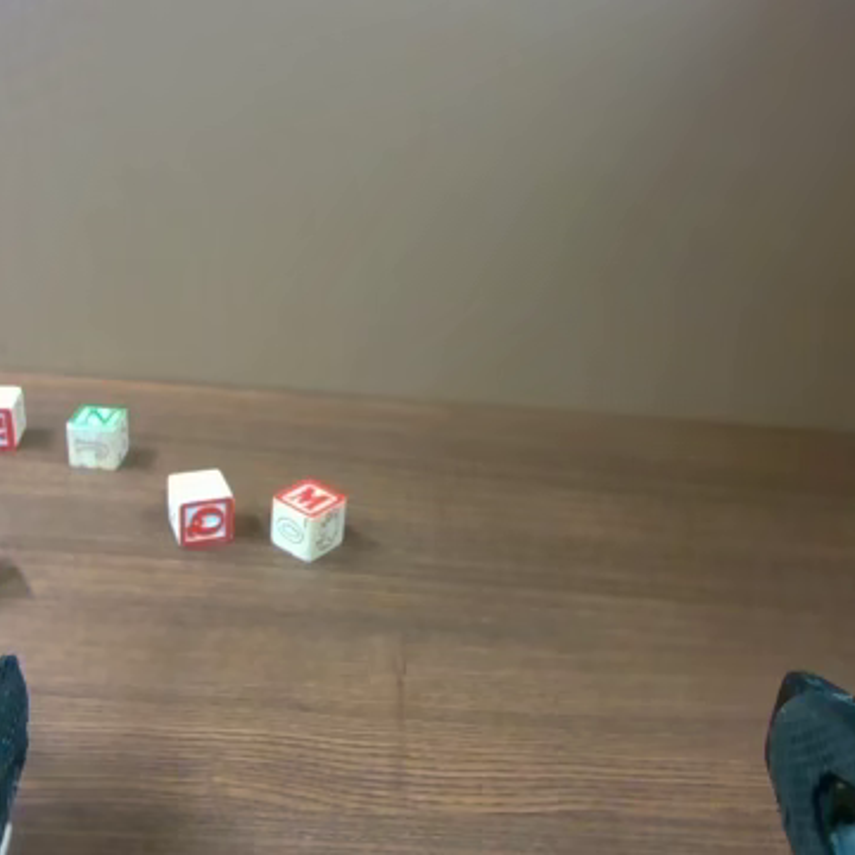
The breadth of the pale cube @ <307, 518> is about 1.6 in.
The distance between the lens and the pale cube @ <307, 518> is 16.4 in.
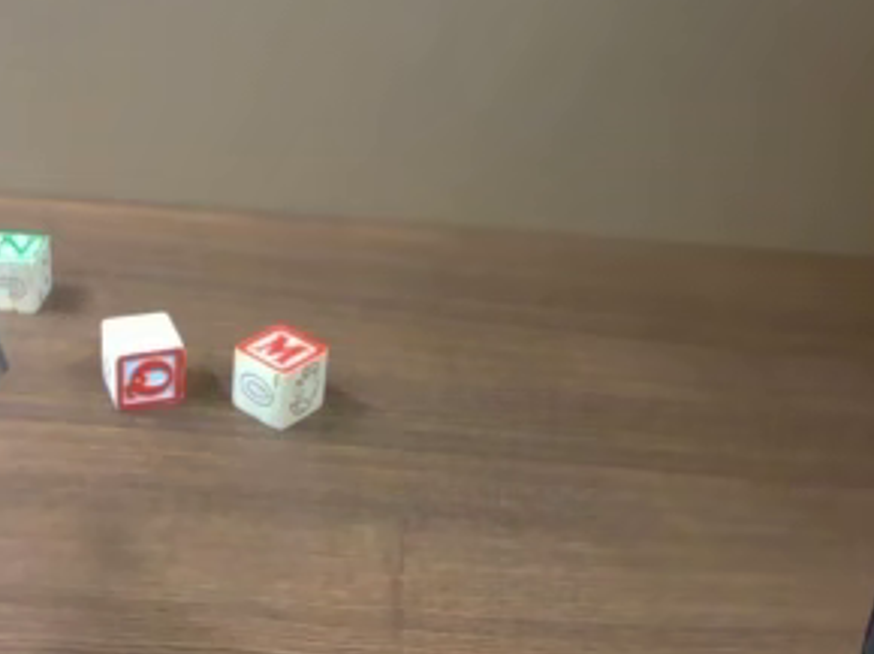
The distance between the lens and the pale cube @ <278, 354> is 16.7 in.
